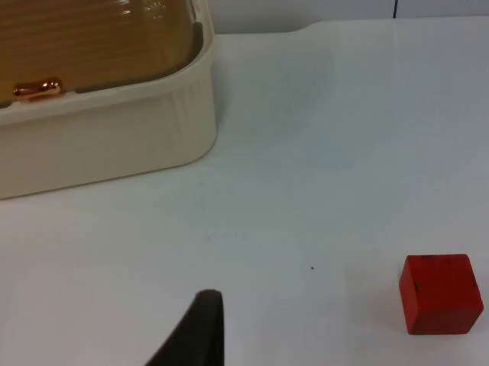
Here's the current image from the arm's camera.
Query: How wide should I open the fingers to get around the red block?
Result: about 65 millimeters
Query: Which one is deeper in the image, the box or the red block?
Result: the box
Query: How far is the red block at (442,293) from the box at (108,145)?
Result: about 354 millimeters
